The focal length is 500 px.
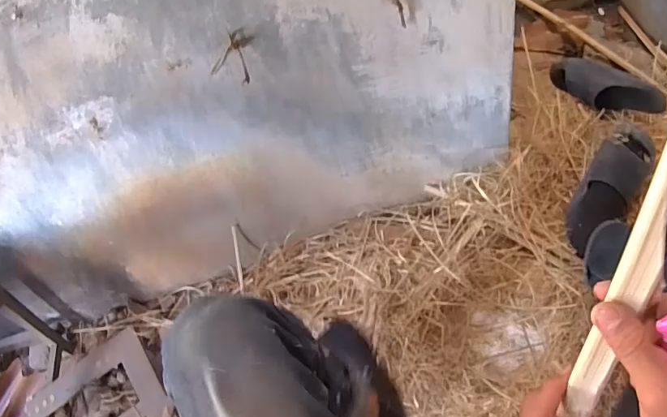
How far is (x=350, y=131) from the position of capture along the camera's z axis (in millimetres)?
907

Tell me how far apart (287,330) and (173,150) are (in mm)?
555

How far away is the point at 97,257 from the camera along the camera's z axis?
3.406ft

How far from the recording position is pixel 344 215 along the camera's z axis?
1.076 metres

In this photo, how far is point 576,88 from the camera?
101.8 cm

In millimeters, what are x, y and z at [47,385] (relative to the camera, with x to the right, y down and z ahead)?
(-766, 404, 1086)

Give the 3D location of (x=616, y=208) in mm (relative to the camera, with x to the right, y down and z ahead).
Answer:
(583, -13, 929)

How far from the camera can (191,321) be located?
0.391m

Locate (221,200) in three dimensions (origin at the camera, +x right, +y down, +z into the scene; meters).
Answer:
(-0.227, -0.021, 0.997)

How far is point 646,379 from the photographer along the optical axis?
0.220 meters

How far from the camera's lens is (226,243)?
108.5 centimetres

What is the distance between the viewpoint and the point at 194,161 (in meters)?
0.903

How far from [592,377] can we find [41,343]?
4.293 feet

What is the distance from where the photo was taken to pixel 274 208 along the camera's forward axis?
1.041 metres
